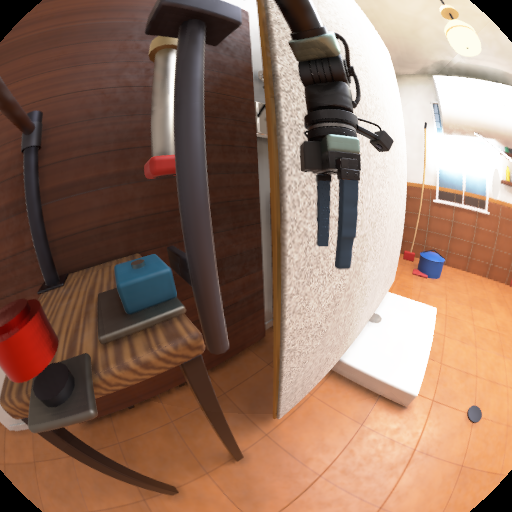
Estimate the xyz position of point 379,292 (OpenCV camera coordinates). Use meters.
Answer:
(0.848, 0.251, 1.185)

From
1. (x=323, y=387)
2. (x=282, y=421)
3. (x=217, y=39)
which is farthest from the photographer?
(x=323, y=387)

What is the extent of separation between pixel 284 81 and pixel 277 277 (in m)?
0.404

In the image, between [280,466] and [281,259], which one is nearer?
[281,259]

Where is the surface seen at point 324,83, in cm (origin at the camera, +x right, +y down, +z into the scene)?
(8.4, -21.1, 17.1)

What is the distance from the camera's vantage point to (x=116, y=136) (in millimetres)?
493

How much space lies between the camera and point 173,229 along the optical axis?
0.738 m

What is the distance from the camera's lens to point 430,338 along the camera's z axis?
88.0 cm

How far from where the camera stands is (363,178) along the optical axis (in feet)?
1.937

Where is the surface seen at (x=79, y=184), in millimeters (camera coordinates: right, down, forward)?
(-588, -238, 456)

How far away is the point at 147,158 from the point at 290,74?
1.829ft

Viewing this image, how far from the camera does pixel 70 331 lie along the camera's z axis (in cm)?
23.8

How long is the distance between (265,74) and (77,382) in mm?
562

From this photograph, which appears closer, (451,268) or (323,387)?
(323,387)

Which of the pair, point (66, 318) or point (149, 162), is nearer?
point (149, 162)

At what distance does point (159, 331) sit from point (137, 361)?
0.210 feet

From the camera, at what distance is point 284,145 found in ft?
1.059

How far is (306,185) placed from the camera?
38.7 centimetres

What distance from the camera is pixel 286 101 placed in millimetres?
299

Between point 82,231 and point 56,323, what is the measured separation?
1.255 ft

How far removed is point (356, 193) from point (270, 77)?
0.302m

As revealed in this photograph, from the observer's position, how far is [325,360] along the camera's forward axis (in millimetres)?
753

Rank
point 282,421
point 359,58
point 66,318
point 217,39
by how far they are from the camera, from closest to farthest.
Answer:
1. point 217,39
2. point 66,318
3. point 359,58
4. point 282,421
